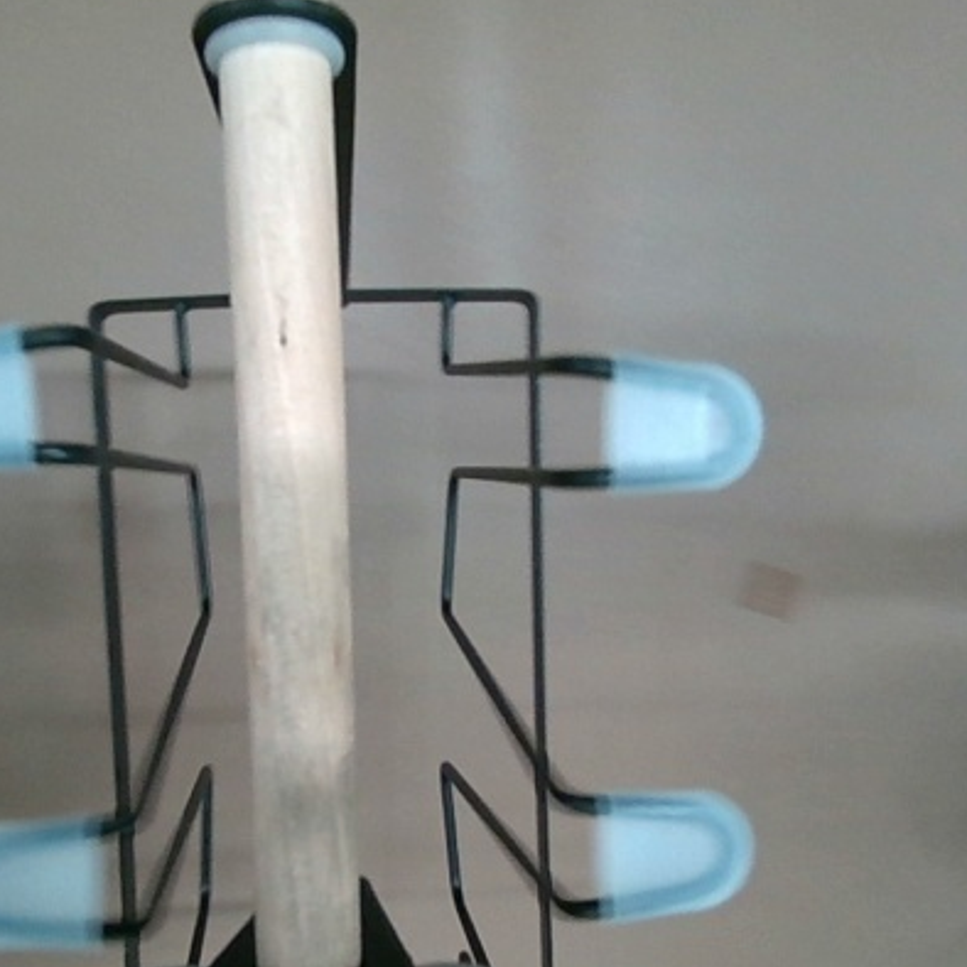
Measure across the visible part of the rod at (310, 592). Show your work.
Real size ~ 1.4 cm
Edges: (246, 595), (349, 591)
Size in the image = sqrt((349 - 246)**2 + (595 - 591)**2) = 103 px
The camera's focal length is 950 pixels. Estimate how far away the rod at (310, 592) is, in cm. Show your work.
Depth = focal length * real size / size in the image = 950 * 1.4 / 103 = 12.9 cm
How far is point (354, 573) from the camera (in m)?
0.429
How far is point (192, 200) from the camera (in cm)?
39.4
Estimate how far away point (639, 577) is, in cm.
45.3
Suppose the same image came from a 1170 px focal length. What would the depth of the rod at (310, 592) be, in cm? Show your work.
Depth = focal length * real size / size in the image = 1170 * 1.4 / 103 = 15.9 cm
